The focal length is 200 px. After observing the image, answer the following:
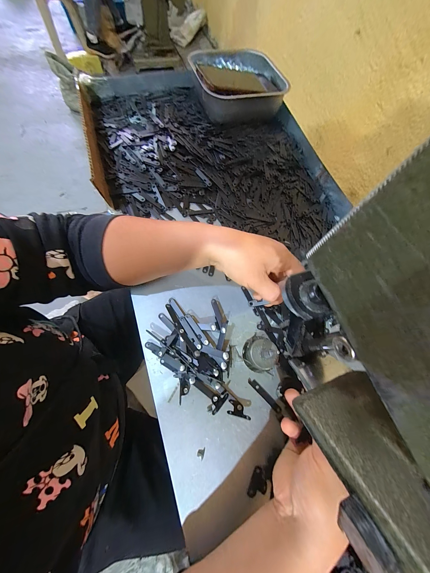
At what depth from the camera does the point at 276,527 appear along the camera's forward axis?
17.3 centimetres

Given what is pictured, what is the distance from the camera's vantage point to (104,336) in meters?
0.457

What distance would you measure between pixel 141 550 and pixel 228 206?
60.1 cm

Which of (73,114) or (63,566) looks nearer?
(63,566)

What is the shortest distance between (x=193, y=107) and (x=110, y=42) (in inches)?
86.58

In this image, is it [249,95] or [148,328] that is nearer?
[148,328]

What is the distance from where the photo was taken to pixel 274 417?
260 mm

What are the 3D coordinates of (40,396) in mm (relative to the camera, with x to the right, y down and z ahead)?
(-191, 122, 228)

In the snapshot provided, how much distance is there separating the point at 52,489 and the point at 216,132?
559 mm

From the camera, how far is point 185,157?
1.276ft

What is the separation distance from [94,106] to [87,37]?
2.212 metres

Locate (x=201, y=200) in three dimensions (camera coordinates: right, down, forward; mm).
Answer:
(-23, -158, 376)

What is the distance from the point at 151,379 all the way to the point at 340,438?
0.735ft

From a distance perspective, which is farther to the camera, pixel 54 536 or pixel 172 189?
pixel 172 189

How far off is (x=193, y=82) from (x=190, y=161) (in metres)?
0.238

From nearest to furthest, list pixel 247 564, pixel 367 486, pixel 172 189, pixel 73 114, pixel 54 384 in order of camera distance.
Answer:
pixel 367 486
pixel 247 564
pixel 54 384
pixel 172 189
pixel 73 114

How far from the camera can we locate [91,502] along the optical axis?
0.760ft

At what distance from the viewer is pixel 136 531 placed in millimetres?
343

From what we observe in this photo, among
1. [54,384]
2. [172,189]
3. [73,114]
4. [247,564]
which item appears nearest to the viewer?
[247,564]

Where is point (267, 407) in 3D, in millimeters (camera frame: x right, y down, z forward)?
(69, 158, 263)

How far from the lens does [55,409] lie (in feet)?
0.788

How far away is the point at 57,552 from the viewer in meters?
0.179

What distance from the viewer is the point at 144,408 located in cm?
52.5
